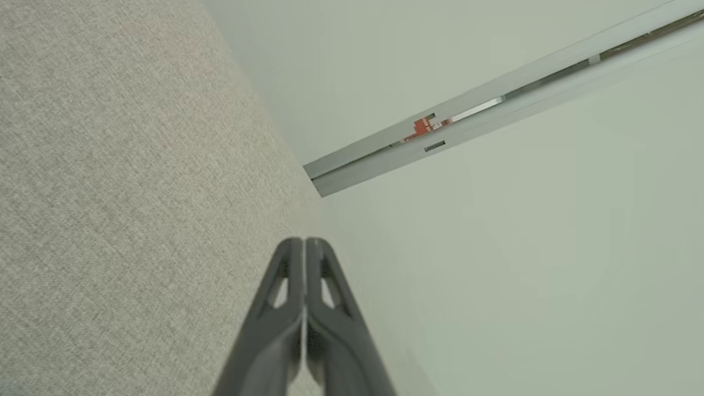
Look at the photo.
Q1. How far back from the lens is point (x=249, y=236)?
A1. The depth is 289 mm.

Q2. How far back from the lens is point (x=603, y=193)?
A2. The depth is 806 mm.

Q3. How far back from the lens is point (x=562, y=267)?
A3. The depth is 885 mm.

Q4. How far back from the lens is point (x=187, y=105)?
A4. The depth is 282 mm.

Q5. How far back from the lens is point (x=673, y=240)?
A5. The depth is 845 mm.

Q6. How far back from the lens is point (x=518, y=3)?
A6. The depth is 658 mm.

